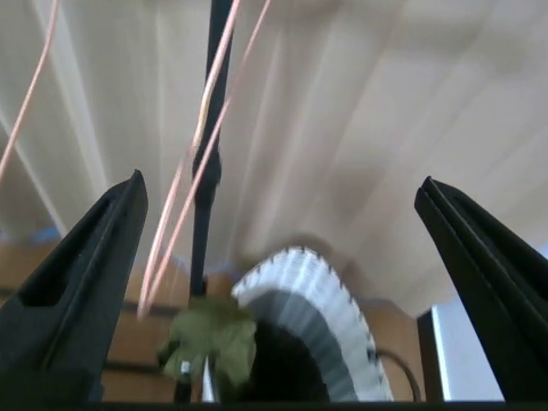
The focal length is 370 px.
How far away does the point at (507, 215) sit from the point where this was shot? Report lengths in inches. Return JSON.
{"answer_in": 32.1}
How much farther away does the point at (372, 300) sit than the point at (391, 77)? Report lengths in inches. Return JSON.
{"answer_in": 23.8}
what depth is the point at (401, 106) at
Report lengths in inches. Return JSON.
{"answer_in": 26.9}
Is it the case that the point at (356, 354) is closer to the camera than the point at (241, 223)? Return JSON.
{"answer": true}
What's the camera's distance to the point at (309, 126)? Report lengths in inches. Return JSON.
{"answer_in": 28.4}
Between the point at (401, 106) and the point at (309, 126), how far is it? Report lengths in inches. Return JSON.
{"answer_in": 6.6}
